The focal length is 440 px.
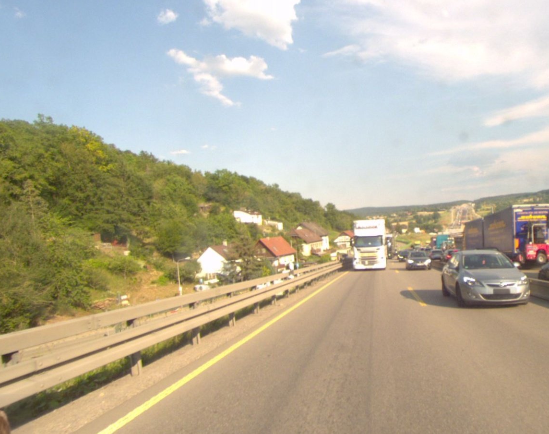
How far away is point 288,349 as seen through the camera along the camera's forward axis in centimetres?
773

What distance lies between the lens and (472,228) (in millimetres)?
37214

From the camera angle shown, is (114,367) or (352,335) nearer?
(114,367)

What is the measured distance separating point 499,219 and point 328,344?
25.1 m

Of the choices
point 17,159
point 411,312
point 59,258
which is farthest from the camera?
point 17,159

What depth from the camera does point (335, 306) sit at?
13.1m

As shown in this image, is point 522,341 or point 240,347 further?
point 240,347

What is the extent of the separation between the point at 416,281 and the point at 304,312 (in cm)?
1035

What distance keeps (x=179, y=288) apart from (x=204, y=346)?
74.4 meters

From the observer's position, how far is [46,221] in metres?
61.4

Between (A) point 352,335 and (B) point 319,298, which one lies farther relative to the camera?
(B) point 319,298

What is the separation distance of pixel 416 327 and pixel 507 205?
65.9 ft

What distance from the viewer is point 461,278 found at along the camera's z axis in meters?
10.7

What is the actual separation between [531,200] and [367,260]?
12.6 m

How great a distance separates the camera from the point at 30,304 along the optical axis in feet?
157

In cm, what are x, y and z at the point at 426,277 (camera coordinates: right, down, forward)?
(863, 333, 2287)

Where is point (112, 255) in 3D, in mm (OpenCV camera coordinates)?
(-27471, 7367, 86771)

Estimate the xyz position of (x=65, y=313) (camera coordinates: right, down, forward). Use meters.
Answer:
(-23.31, 11.67, 57.26)

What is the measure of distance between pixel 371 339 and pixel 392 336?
0.44 m

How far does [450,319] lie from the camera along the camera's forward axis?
9308mm

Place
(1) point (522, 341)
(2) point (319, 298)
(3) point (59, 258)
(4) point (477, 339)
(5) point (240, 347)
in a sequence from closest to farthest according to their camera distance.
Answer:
(1) point (522, 341) → (4) point (477, 339) → (5) point (240, 347) → (2) point (319, 298) → (3) point (59, 258)

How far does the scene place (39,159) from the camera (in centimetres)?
8968

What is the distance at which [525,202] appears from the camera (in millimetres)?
24462
